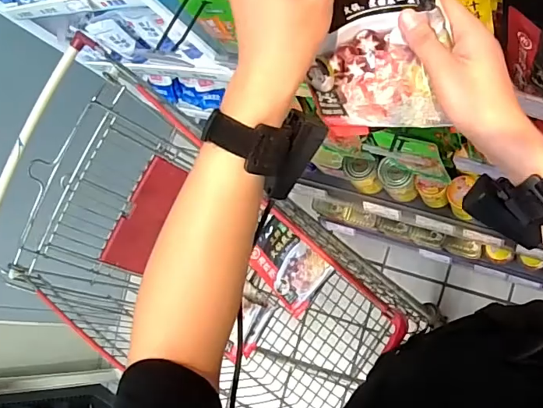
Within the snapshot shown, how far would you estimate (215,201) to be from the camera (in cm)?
33.7

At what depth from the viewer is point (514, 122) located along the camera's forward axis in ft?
0.991

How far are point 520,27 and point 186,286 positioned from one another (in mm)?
501

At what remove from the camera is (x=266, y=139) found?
33.4 cm

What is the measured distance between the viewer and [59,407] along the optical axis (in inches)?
63.68

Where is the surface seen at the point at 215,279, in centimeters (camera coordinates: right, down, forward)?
(-4.1, 5.2, 34.3)

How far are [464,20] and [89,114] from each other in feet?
2.503

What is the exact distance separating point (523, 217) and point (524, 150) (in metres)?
0.060

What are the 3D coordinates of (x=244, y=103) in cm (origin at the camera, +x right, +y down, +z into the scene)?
(-2.1, -6.8, 33.0)

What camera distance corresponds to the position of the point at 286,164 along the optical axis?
0.380 m

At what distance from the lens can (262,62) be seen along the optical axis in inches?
12.51

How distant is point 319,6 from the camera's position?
301 mm

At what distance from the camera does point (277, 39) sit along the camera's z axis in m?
0.307

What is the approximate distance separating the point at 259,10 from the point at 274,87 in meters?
0.054

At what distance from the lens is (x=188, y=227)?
342 mm

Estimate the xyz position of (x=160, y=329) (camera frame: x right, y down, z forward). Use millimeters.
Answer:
(-84, 87, 337)
